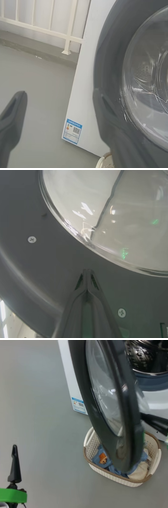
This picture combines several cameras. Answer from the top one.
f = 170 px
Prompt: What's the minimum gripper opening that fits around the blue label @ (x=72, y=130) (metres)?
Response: Maybe 0.070 metres.

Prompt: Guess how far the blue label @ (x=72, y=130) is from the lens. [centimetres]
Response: Its depth is about 69.5 centimetres.

